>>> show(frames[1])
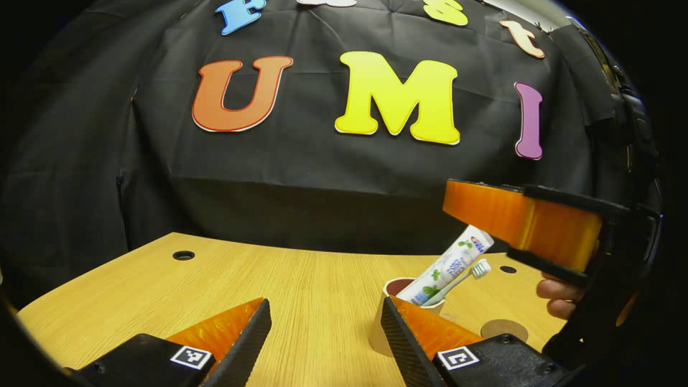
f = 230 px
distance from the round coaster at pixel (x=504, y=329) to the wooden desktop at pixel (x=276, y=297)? Roughly 0.373 m
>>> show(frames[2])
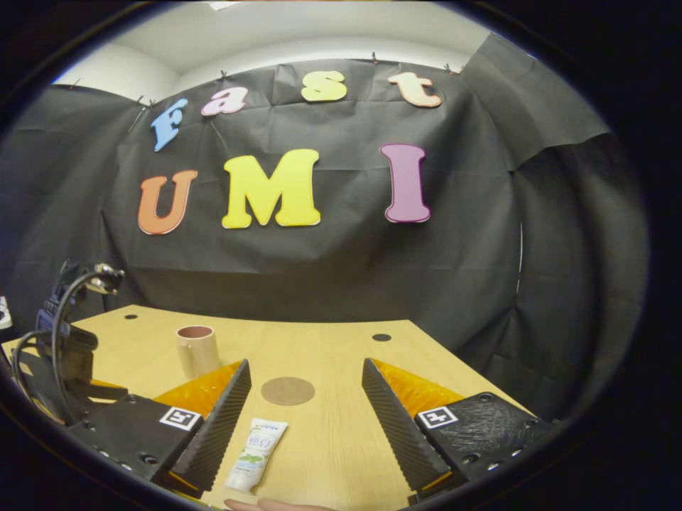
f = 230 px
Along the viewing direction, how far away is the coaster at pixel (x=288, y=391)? Roughly 0.327 m
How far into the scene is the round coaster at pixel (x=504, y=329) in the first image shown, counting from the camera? Roughly 0.227 m
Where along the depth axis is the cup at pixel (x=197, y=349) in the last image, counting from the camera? Roughly 0.311 m
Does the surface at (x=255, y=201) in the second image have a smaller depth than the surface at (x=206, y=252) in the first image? No
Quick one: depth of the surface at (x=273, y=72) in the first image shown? Roughly 0.549 m
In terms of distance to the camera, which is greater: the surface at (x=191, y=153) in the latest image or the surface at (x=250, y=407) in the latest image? The surface at (x=191, y=153) in the latest image
